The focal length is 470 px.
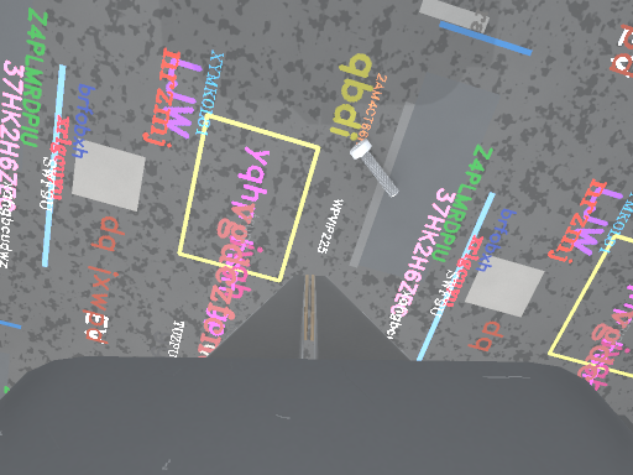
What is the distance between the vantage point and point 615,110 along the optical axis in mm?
243

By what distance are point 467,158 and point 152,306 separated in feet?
0.67

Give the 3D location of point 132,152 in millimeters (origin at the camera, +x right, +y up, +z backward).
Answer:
(-100, 46, -256)

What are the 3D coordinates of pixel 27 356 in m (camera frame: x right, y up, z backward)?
(-0.186, -0.077, -0.305)

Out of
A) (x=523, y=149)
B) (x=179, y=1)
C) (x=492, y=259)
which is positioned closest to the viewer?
(x=179, y=1)

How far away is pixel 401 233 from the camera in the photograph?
27.0cm

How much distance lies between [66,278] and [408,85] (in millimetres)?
227

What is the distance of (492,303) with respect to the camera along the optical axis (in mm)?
285

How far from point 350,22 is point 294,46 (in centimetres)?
2.9

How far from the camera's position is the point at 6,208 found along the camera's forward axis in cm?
26.9

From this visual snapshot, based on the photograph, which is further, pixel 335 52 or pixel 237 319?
pixel 237 319

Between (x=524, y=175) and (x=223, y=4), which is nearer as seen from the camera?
(x=223, y=4)

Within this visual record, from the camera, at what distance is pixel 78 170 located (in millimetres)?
260

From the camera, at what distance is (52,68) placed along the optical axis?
0.24 meters

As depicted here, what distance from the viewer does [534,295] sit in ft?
0.93

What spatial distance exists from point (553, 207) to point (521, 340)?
0.09 metres

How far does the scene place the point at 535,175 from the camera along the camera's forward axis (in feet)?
0.84
